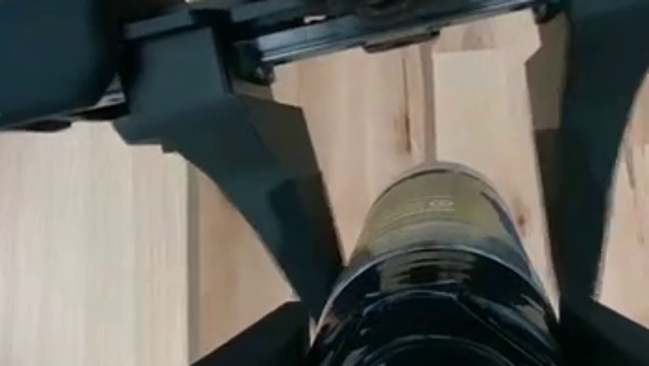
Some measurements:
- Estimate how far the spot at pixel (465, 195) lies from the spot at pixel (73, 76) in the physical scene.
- Roughly 8.5 centimetres.
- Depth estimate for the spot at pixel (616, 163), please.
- Roughly 12.4 centimetres.
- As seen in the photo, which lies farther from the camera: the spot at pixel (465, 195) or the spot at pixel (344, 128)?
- The spot at pixel (344, 128).
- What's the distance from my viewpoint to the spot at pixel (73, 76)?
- Roughly 12.4 centimetres.
